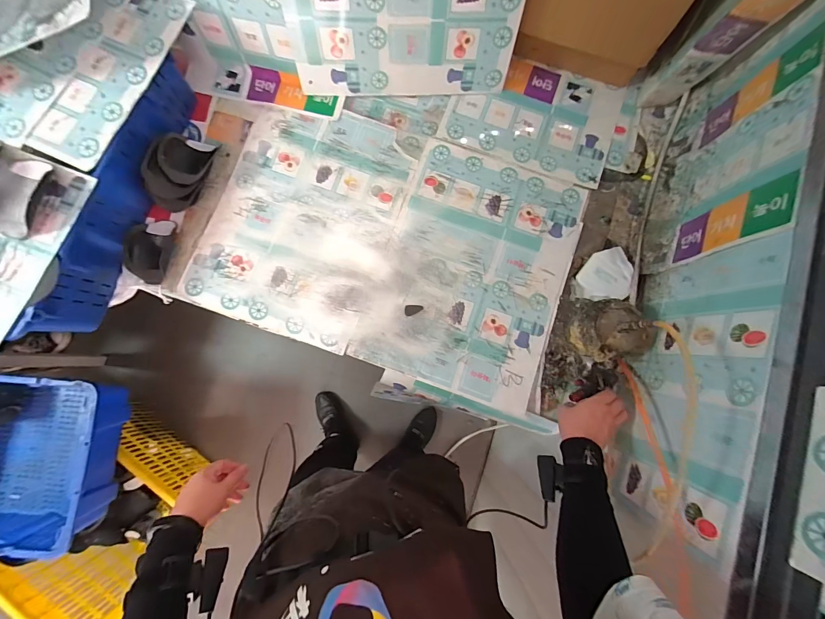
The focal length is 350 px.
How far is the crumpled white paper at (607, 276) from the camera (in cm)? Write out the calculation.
Opposite edges: (575, 276), (633, 276)
Real span ≈ 12.5 cm
Apparent span = 633 - 575 = 58 px
Depth = focal length × real span / apparent span = 350 × 12.5 / 58 = 75.4 cm
